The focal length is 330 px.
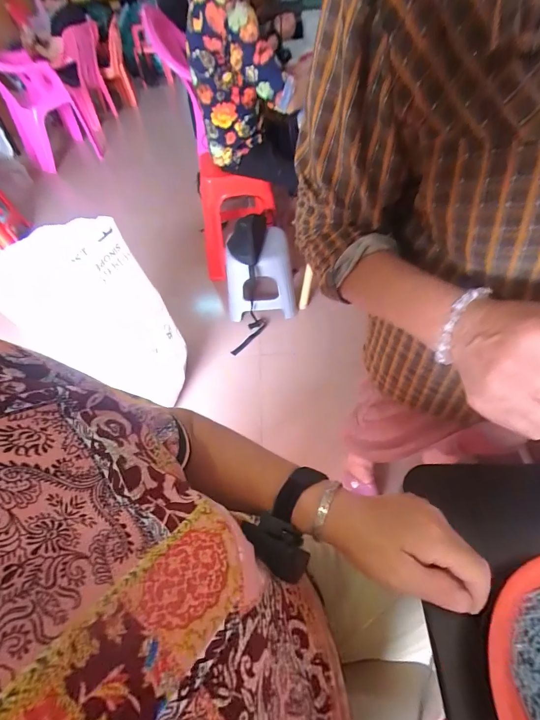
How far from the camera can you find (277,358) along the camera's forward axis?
1.463 m

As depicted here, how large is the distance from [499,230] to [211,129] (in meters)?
1.306

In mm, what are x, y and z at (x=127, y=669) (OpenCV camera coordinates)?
(-66, 142, 152)

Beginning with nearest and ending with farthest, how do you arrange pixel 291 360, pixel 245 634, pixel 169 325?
pixel 245 634 < pixel 169 325 < pixel 291 360

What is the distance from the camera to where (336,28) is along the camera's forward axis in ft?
0.728

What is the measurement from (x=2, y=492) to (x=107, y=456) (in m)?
0.055

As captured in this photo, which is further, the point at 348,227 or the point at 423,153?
the point at 348,227

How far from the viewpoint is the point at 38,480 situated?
171 millimetres

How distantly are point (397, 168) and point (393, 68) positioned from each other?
63 millimetres

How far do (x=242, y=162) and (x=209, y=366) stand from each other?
0.860 meters

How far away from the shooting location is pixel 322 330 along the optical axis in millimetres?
1451

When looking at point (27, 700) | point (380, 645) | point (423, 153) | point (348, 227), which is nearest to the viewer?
point (27, 700)

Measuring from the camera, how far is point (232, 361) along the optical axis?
1.492 m

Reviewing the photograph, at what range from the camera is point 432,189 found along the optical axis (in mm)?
251

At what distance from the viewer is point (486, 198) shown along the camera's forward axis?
24.1 cm

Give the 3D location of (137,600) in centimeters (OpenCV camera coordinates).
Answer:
(-7.0, 12.7, 17.5)

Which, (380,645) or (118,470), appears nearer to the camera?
(118,470)

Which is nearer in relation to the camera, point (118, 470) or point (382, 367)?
point (118, 470)

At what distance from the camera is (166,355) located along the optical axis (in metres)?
1.135

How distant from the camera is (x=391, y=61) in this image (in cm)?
21.3

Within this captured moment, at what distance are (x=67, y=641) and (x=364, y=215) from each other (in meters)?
0.354

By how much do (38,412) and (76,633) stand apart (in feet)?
0.367

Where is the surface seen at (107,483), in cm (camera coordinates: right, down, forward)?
(-9.7, 7.4, 19.9)
